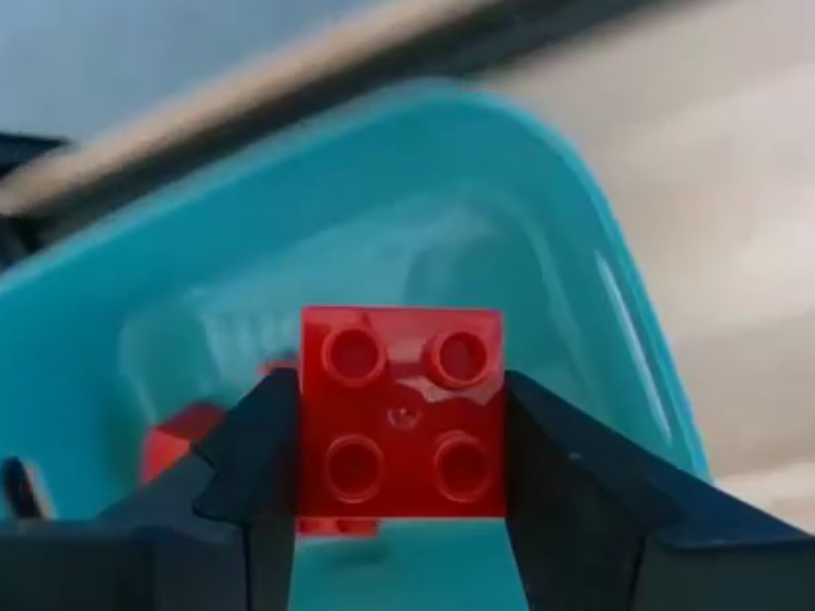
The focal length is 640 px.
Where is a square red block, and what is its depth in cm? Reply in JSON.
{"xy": [403, 423], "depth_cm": 9.1}
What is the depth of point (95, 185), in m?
0.271
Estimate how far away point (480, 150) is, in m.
0.183
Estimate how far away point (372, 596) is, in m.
0.221
